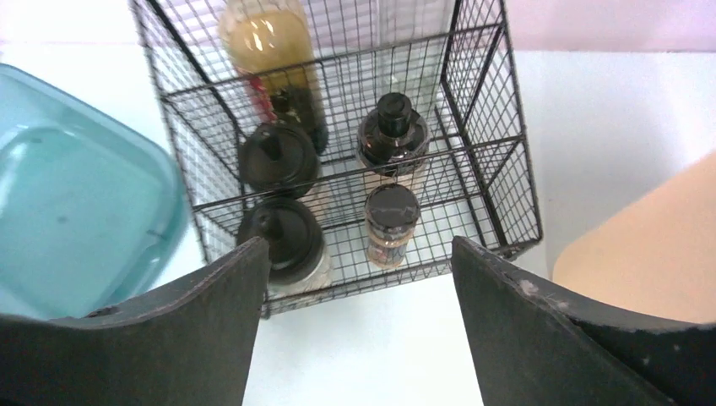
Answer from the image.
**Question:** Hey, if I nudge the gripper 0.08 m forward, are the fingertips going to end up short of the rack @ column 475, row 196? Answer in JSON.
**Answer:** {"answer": true}

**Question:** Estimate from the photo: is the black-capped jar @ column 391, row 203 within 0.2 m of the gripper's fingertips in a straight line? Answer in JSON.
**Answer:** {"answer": true}

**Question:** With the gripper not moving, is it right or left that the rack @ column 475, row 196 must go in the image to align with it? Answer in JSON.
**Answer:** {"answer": "left"}

